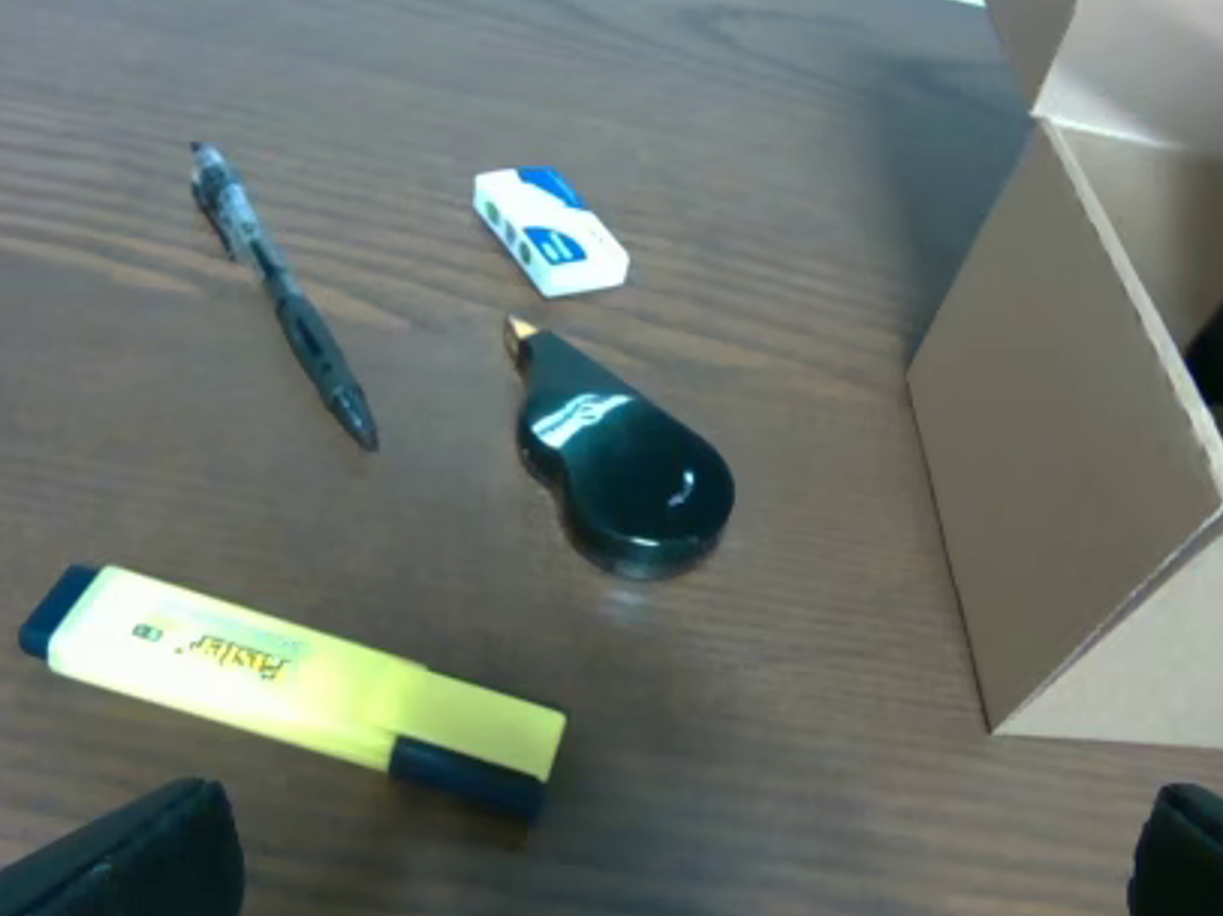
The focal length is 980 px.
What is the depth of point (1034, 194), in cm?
25.9
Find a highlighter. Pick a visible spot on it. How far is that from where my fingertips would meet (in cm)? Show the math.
Where the fingertips would meet: pixel (670, 839), depth ~ 9.5 cm
Highlighter: pixel (173, 646), depth ~ 20.7 cm
Ahead = object depth - fingertip depth = 20.7 - 9.5 = 11.2 cm
Right of the fingertips ~ -10.7 cm
Down from the fingertips ~ -0.1 cm
Distance = sqrt(ahead**2 + right**2 + down**2) = sqrt(11.2**2 + (-10.7)**2 + (-0.1)**2) = 15.5 cm
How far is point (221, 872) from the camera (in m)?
0.10
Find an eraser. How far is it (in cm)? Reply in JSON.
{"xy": [561, 245], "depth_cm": 31.5}
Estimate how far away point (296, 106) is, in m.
0.36
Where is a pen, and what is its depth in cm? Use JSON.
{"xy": [212, 185], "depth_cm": 30.9}
